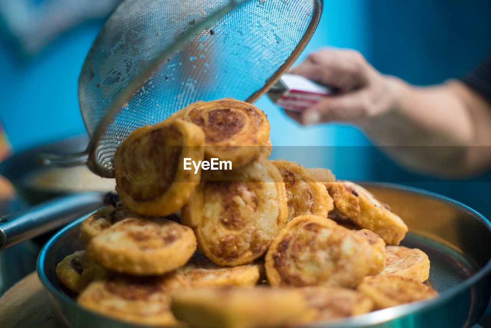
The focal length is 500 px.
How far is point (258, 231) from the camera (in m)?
0.316
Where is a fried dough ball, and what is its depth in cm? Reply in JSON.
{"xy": [237, 213], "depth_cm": 31.6}
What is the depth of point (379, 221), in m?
0.354
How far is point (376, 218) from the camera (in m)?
0.354
